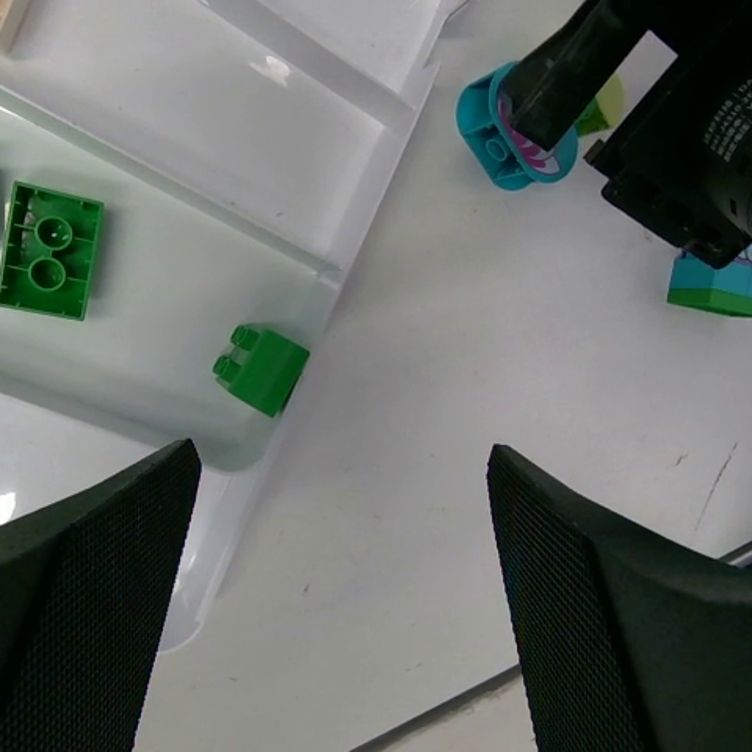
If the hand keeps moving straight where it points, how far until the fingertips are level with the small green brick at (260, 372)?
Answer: 8.4 centimetres forward.
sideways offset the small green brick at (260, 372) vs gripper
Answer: 3.9 centimetres left or so.
